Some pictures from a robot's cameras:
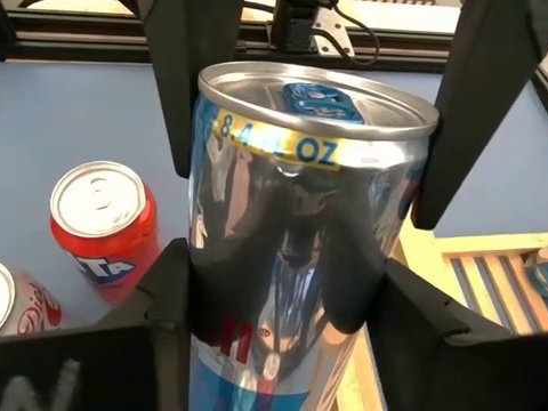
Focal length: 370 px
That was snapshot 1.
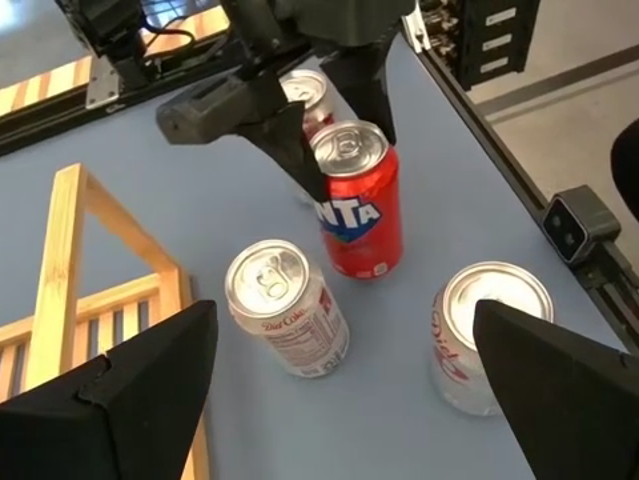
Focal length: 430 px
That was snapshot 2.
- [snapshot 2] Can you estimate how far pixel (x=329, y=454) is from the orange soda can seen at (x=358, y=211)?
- approx. 0.185m
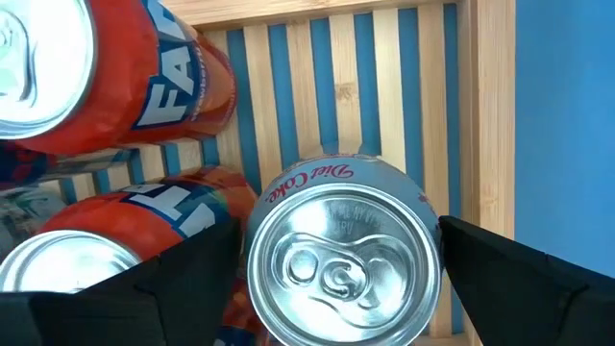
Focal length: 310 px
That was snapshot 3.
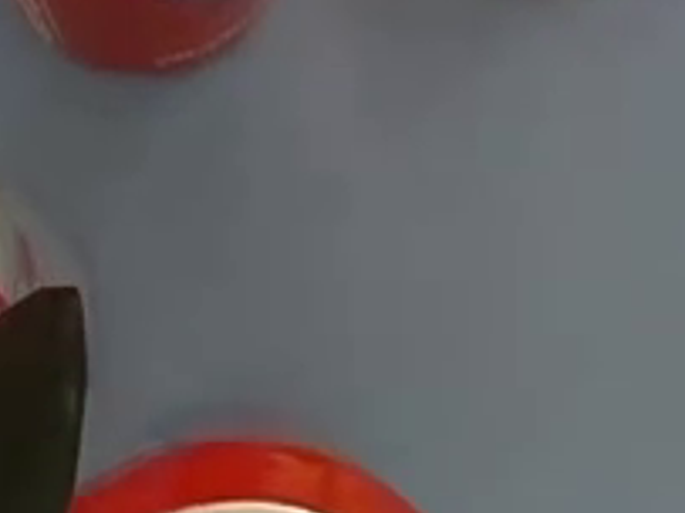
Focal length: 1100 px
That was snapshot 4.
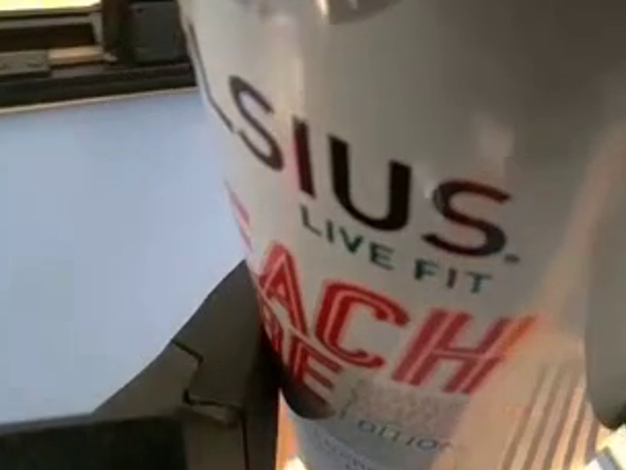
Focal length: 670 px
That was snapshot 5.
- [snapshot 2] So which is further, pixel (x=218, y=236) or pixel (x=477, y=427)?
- pixel (x=218, y=236)
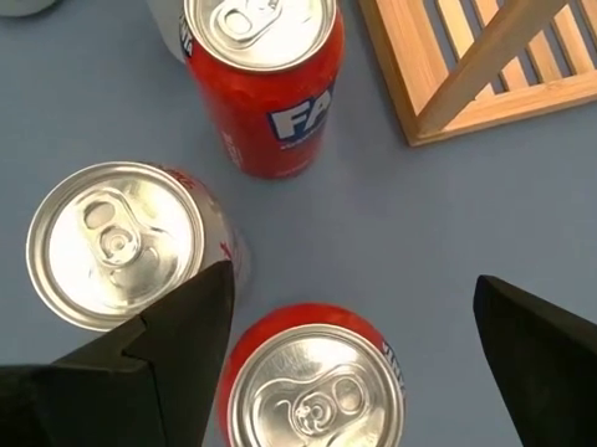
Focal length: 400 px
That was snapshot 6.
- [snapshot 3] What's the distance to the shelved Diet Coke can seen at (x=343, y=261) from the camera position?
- approx. 0.092m
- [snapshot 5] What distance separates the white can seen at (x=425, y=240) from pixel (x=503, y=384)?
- approx. 0.022m
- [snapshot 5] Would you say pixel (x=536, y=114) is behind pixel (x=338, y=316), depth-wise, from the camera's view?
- no
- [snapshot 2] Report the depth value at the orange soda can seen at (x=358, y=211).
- approx. 0.303m
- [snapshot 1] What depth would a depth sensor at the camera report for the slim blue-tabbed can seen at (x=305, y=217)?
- approx. 0.073m
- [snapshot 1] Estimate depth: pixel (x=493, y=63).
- approx. 0.072m
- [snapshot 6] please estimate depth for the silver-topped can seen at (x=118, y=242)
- approx. 0.130m
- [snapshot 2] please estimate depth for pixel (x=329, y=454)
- approx. 0.326m
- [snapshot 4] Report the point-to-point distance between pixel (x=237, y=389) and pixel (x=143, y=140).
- approx. 0.060m
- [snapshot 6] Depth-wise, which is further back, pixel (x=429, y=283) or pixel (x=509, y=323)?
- pixel (x=429, y=283)
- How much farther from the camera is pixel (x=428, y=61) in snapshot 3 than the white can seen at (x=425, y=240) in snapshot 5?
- 0.135m
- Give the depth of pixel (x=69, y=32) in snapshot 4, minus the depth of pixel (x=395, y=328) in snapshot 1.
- 0.141m
